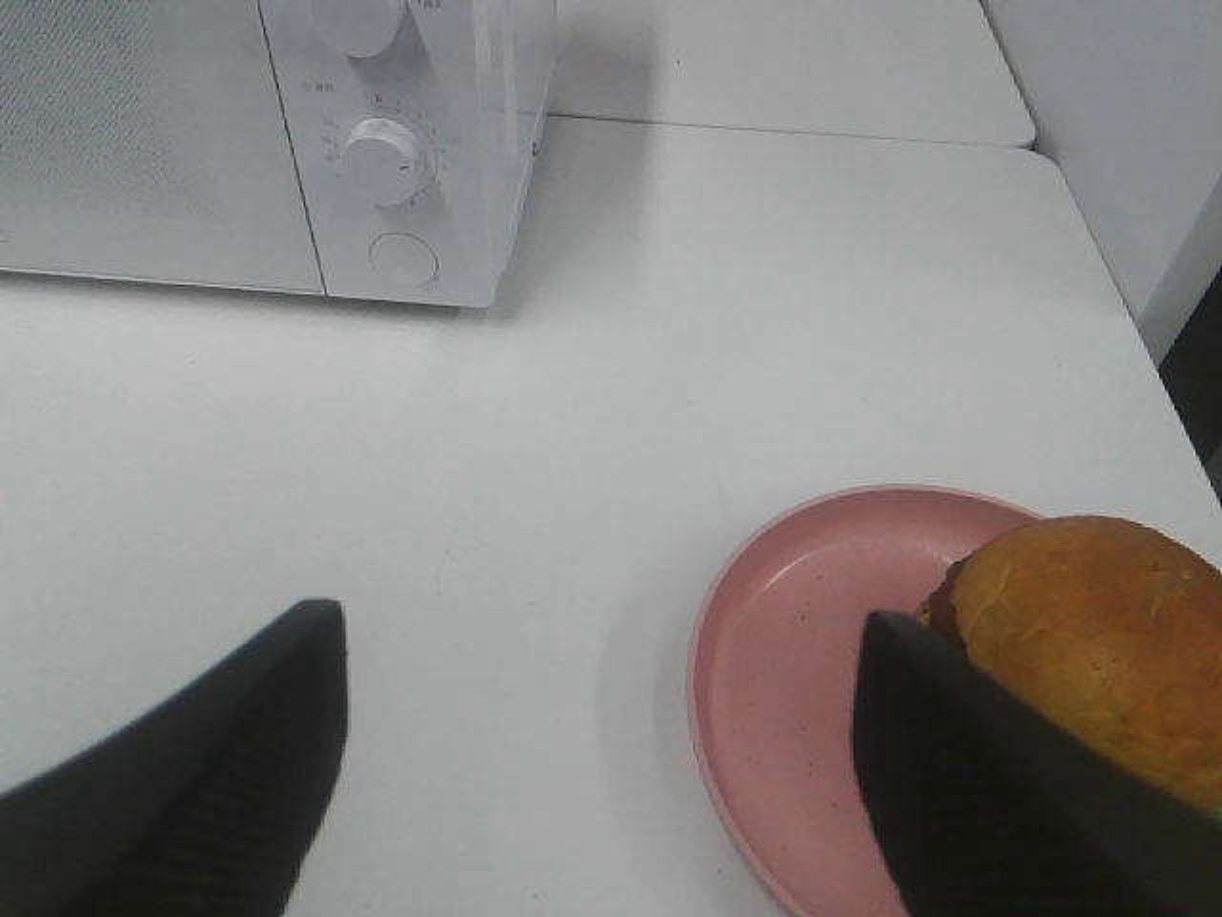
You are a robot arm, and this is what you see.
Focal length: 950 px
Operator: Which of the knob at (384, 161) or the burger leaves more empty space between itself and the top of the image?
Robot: the burger
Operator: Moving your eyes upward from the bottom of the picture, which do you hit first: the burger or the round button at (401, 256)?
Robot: the burger
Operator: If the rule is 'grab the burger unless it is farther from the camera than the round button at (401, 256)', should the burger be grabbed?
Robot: yes
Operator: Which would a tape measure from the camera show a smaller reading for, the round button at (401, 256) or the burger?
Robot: the burger
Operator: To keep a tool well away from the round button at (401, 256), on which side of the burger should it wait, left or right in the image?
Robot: right
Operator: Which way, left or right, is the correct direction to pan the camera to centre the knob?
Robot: left
